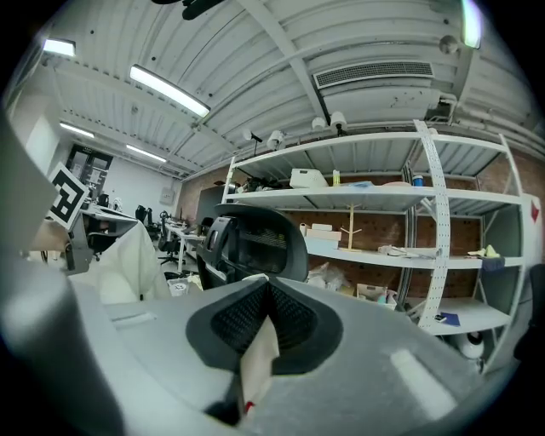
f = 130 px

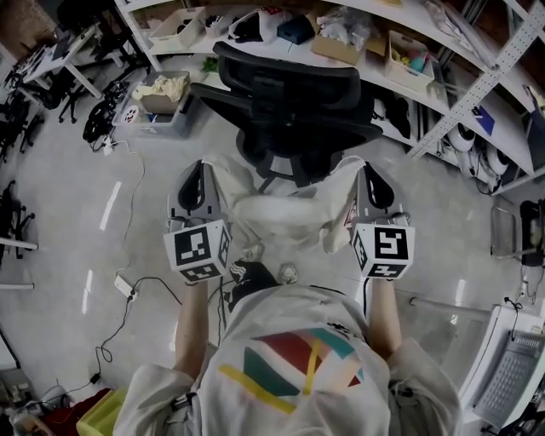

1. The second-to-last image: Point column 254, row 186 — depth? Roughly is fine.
Roughly 5 ft.
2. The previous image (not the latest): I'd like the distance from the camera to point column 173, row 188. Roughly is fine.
Roughly 14 ft.
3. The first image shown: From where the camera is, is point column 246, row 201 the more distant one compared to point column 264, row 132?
Nope.
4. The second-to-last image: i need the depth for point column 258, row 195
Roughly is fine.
Roughly 4 ft.
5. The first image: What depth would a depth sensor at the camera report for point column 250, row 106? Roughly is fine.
Roughly 5 ft.
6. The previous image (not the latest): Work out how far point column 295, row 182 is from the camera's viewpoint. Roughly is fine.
Roughly 3 ft.
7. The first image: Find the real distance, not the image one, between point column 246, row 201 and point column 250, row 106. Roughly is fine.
Roughly 5 ft.
